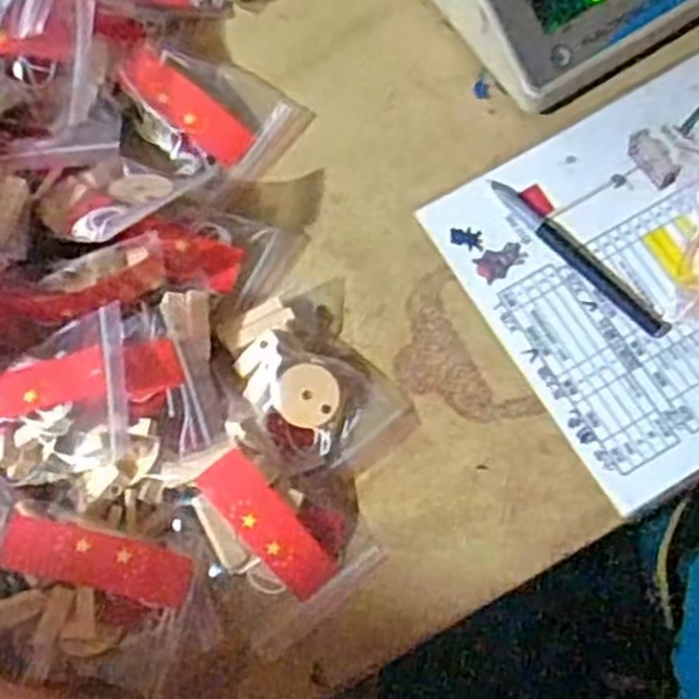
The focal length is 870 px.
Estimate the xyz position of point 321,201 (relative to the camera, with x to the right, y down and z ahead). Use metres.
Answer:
(-0.017, -0.088, 0.527)

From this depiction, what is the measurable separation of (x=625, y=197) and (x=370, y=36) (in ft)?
0.64

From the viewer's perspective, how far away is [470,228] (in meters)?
0.51

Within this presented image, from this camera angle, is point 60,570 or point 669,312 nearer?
point 60,570

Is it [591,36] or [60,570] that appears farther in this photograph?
[591,36]

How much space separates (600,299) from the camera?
49.3 centimetres

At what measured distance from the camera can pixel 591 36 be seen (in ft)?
1.71

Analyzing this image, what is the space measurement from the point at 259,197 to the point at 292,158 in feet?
0.11

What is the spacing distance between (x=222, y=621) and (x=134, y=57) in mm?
336

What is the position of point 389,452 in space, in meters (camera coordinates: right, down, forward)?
(0.022, 0.056, 0.472)

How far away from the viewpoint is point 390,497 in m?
0.46

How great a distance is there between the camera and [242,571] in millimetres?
438

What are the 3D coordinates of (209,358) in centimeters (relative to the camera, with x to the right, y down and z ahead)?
(-7.7, 0.5, 48.6)

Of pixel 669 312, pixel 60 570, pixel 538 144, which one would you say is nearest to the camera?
pixel 60 570

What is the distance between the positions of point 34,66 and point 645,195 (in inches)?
13.98

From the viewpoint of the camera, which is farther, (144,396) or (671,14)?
(671,14)

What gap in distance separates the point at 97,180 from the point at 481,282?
0.22m

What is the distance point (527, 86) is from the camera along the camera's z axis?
1.680 ft

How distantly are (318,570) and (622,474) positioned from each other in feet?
0.56

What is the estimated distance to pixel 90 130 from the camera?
1.589 ft

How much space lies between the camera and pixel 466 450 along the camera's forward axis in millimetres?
472

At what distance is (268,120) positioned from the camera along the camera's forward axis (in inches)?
20.98

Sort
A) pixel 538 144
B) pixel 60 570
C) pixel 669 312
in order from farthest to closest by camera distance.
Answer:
pixel 538 144 → pixel 669 312 → pixel 60 570
